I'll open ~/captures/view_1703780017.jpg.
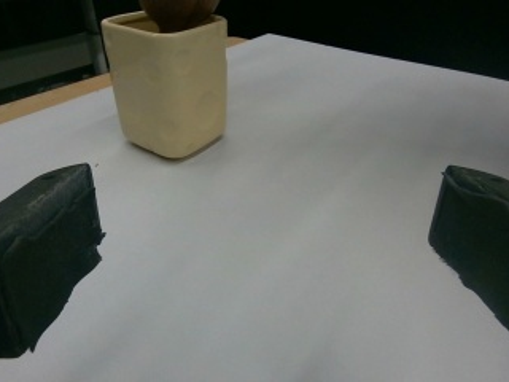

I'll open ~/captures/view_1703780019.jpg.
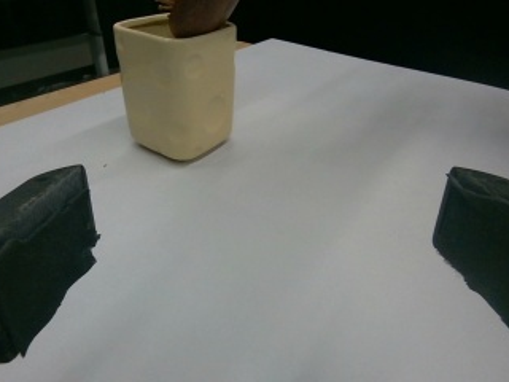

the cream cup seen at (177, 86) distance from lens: 269 millimeters
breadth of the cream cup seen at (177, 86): 97 millimeters
